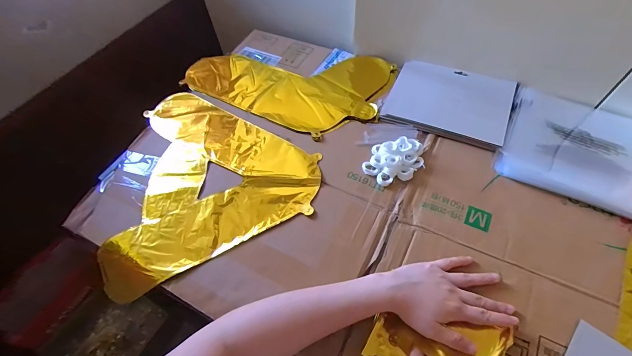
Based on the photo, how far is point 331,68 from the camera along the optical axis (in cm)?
68.0

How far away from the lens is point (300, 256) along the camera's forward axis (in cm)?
45.0

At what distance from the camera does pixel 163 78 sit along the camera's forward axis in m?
0.77

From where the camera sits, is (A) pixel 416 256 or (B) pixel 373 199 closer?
(A) pixel 416 256

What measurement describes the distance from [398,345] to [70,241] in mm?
970

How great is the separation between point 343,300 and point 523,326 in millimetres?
224

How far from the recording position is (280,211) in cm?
48.3

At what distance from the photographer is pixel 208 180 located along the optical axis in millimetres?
533

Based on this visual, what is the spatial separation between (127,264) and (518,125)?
2.163 feet

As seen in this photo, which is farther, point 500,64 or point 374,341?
point 500,64

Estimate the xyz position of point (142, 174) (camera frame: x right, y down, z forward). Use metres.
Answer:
(-0.314, -0.006, 0.564)

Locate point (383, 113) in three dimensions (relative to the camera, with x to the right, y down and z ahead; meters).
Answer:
(0.124, -0.120, 0.589)

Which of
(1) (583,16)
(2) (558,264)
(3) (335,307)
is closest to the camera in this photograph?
(3) (335,307)

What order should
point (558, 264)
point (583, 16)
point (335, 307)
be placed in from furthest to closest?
point (583, 16)
point (558, 264)
point (335, 307)

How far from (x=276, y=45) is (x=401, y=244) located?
553 millimetres

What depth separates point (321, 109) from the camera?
598mm

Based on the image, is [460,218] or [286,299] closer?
[286,299]

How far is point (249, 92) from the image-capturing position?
0.66 metres

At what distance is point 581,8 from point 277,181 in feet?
1.93

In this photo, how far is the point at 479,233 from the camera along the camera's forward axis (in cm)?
45.3

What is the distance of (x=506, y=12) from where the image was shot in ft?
1.92

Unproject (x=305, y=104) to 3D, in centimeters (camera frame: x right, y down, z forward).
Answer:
(-2.1, -14.2, 61.5)

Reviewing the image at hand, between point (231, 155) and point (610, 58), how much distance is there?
676mm
